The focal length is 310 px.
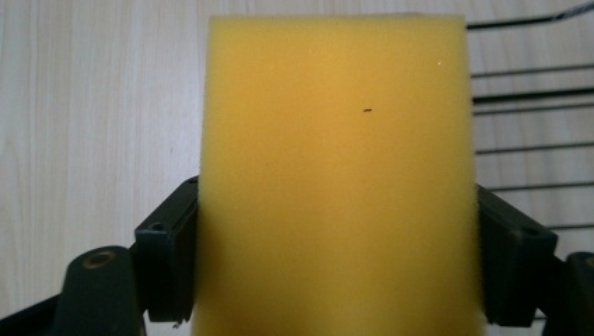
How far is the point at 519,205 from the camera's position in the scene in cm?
16.2

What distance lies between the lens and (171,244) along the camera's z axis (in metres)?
0.062

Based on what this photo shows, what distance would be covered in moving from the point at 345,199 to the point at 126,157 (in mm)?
157

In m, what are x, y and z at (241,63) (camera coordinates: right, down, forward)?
(-0.013, -0.024, 0.071)

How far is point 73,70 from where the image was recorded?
7.60 inches

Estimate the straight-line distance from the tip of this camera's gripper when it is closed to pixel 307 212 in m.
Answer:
0.039

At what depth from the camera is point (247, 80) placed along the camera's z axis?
0.072 metres

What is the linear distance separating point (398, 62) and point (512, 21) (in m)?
0.163

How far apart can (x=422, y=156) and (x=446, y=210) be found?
0.048 ft

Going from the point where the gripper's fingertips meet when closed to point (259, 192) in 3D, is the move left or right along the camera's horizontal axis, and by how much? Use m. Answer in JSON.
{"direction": "left", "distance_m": 0.018}

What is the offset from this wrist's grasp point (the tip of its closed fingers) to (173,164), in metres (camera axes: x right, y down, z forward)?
(-0.081, -0.008, 0.066)

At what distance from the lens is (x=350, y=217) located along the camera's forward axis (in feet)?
0.243

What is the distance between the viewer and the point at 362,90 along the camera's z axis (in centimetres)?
7.2

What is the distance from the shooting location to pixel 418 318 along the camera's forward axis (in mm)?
71

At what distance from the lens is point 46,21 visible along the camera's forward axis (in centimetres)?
20.1

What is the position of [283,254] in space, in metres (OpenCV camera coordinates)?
(-0.003, 0.021, 0.073)

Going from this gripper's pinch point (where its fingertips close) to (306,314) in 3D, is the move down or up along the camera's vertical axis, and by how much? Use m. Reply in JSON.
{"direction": "down", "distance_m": 0.028}

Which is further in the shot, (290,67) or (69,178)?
(69,178)

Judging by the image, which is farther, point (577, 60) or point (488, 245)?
point (577, 60)

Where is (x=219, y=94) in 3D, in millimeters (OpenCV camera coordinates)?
(-18, -17, 70)

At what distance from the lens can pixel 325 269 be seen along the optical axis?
0.239 feet

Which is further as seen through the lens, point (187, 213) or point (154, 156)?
point (154, 156)

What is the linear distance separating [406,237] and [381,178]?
1.5 cm

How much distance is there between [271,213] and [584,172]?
18.4cm
